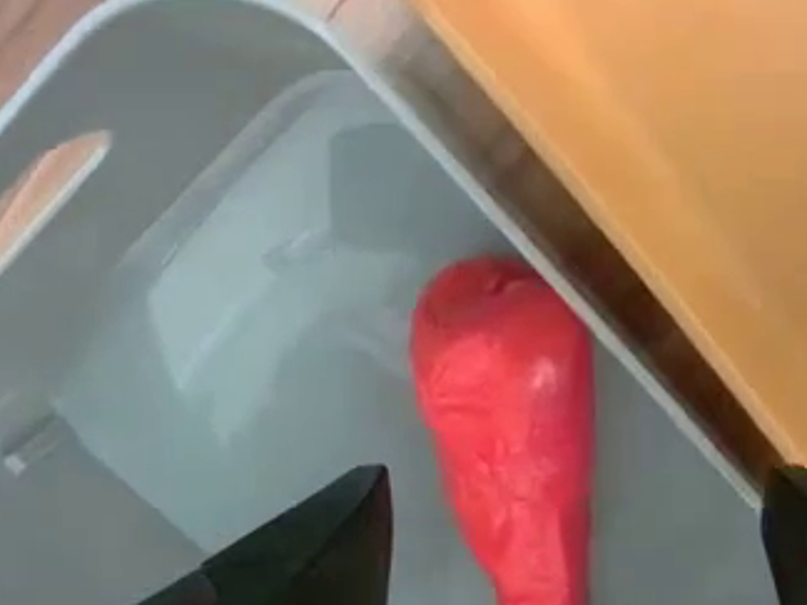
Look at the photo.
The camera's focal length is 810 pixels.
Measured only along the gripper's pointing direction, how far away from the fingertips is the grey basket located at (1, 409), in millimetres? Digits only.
68
